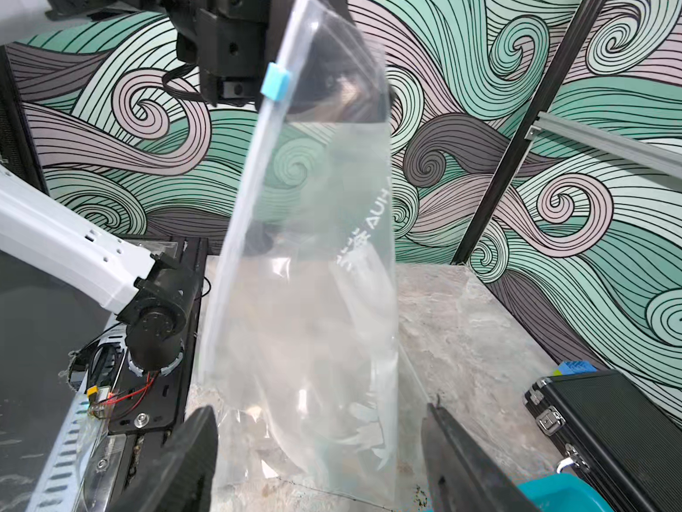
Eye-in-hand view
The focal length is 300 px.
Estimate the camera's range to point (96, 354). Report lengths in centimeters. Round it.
40
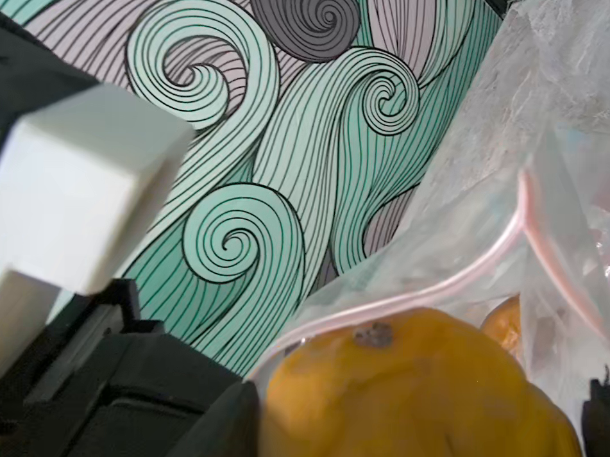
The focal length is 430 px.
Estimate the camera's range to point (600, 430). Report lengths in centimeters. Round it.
7
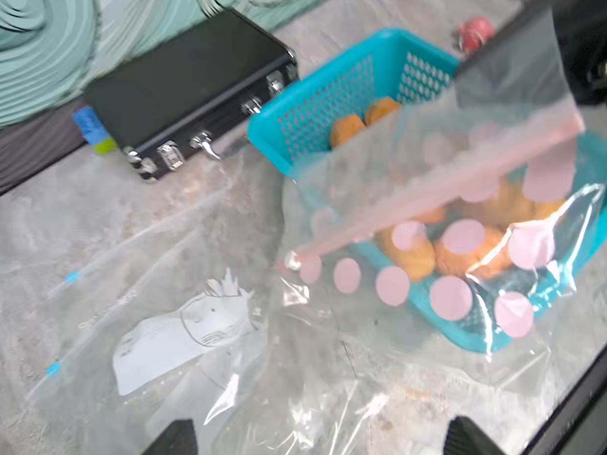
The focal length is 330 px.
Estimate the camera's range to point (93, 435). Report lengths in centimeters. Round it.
36
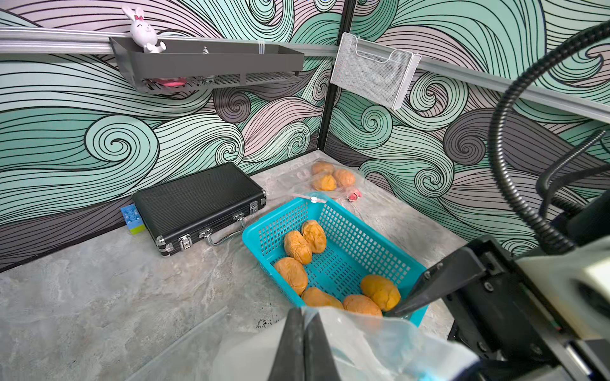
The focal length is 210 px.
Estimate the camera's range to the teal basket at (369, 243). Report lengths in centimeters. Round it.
53
